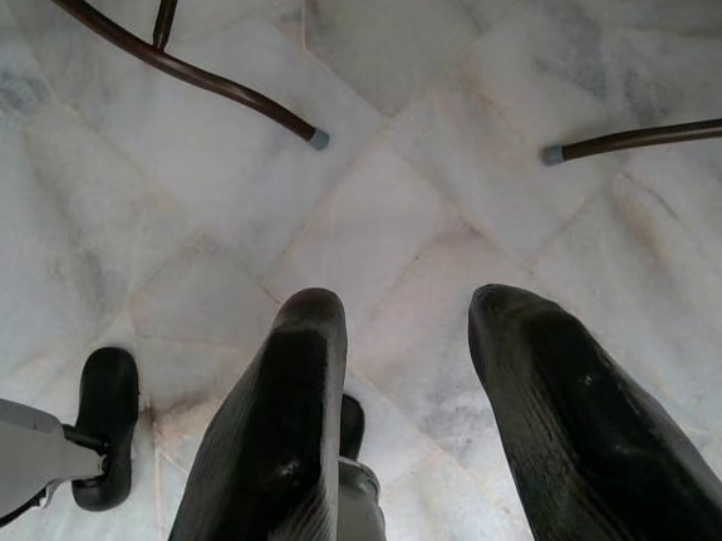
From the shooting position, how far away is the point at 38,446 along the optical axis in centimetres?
42.8

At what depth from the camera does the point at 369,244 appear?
0.69 meters

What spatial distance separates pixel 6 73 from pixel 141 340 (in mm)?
449

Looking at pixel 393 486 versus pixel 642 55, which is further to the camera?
pixel 642 55

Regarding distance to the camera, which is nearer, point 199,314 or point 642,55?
point 199,314

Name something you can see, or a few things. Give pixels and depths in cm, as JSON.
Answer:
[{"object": "pale marble floor", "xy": [455, 99], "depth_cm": 73.6}]

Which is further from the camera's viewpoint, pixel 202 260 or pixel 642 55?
pixel 642 55

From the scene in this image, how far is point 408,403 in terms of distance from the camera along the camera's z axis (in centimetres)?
65.8

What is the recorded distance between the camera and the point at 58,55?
73.5 cm

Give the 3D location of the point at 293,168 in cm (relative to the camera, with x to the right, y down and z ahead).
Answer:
(-9.5, -14.2, 71.0)

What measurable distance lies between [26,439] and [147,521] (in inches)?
10.95

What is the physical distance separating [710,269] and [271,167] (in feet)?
2.05

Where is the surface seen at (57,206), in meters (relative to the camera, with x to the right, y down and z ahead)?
(-0.423, -0.089, 0.697)

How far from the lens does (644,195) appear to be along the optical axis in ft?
2.36

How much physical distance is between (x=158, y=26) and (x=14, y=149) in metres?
0.30

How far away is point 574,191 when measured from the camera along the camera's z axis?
71.6cm

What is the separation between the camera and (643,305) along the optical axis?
27.24 inches

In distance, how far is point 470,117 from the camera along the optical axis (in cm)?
73.1
